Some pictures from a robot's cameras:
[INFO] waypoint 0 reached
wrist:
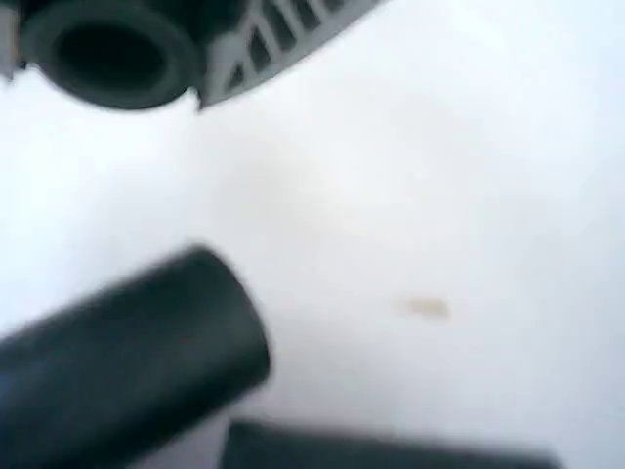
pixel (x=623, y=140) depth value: 14.4 centimeters.
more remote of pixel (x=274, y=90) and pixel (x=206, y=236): Pixel (x=206, y=236).
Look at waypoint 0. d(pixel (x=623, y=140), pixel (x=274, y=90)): 11.4 centimeters.
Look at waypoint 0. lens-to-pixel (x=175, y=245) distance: 17.1 centimeters.
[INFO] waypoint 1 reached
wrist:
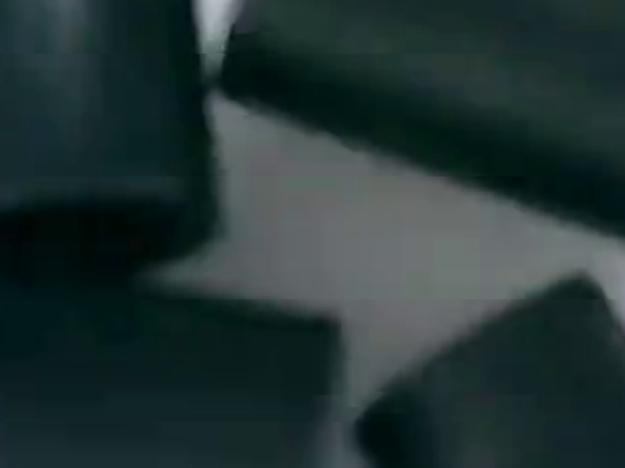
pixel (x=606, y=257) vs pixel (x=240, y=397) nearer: Pixel (x=240, y=397).
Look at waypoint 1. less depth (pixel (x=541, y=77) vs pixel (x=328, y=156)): Pixel (x=541, y=77).
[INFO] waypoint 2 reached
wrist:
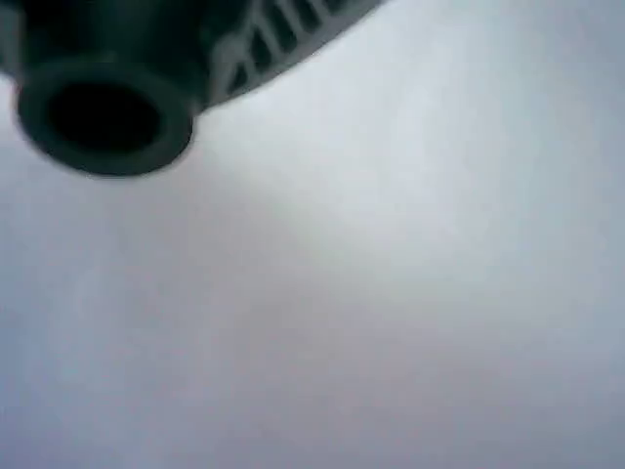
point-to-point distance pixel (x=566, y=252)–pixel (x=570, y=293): 1.7 centimeters.
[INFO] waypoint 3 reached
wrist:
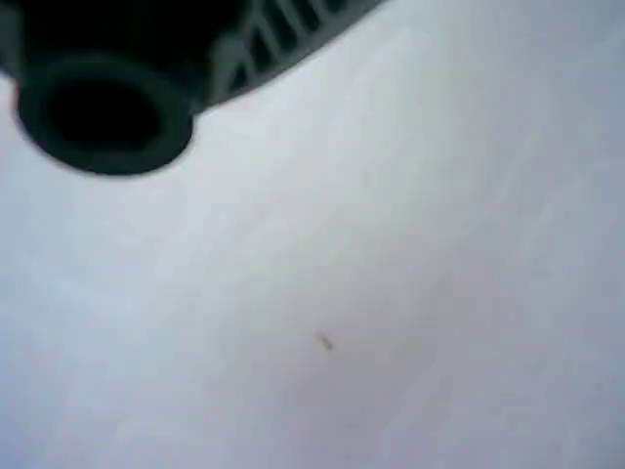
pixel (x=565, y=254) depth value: 17.8 centimeters.
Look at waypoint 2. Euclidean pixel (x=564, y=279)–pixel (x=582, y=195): 3.1 centimeters.
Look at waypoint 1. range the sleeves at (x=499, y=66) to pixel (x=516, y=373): 4.6 centimeters.
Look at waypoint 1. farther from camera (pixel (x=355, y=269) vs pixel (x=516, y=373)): Pixel (x=355, y=269).
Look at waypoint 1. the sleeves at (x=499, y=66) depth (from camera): 12.1 centimeters.
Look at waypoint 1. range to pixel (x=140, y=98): 11.9 centimeters.
